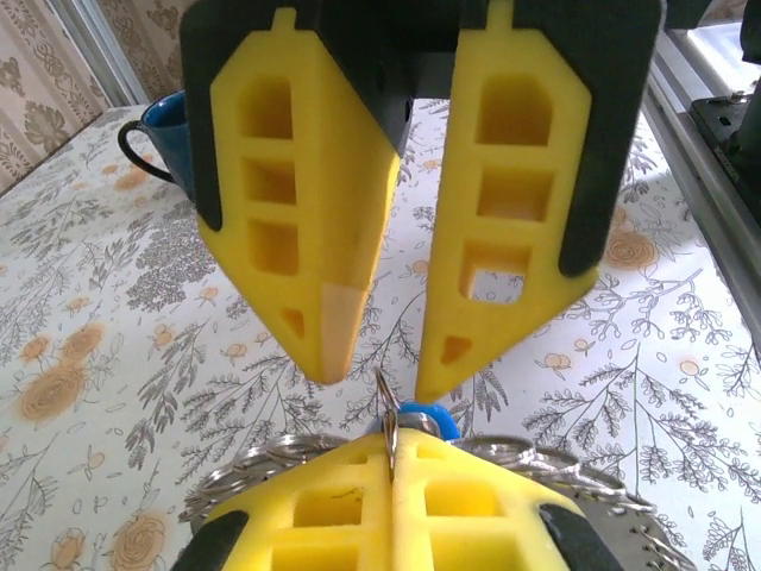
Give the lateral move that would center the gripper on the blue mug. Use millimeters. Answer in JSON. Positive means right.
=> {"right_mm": -185}
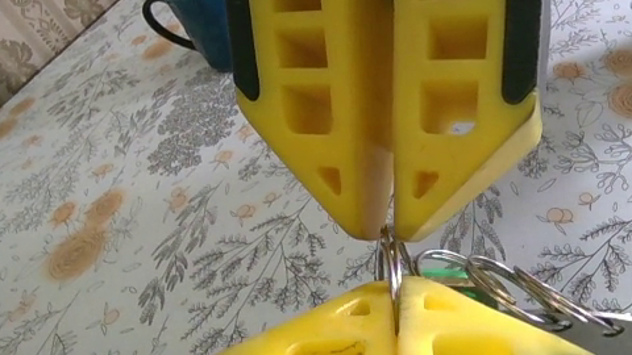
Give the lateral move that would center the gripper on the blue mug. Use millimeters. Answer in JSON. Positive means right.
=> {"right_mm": -168}
